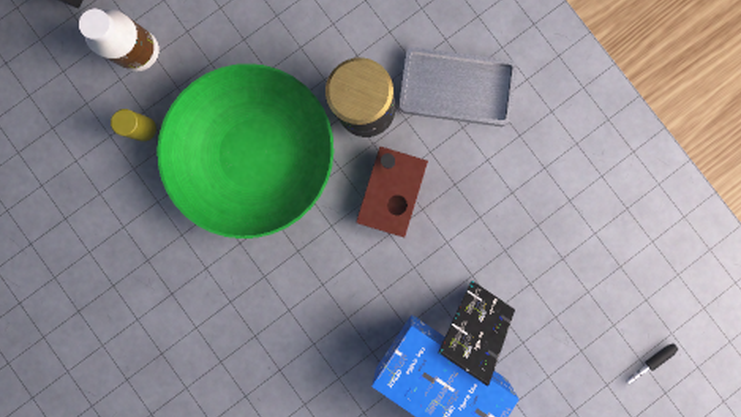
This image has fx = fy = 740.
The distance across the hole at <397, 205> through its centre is 2 cm.
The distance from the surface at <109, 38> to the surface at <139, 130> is 10 cm.
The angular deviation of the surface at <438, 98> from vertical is 90 degrees.
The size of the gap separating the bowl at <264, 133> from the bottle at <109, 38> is 6 cm.
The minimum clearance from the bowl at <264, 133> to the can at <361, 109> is 1 cm.
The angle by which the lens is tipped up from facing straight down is 3 degrees.
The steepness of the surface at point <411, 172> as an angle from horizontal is 0 degrees.
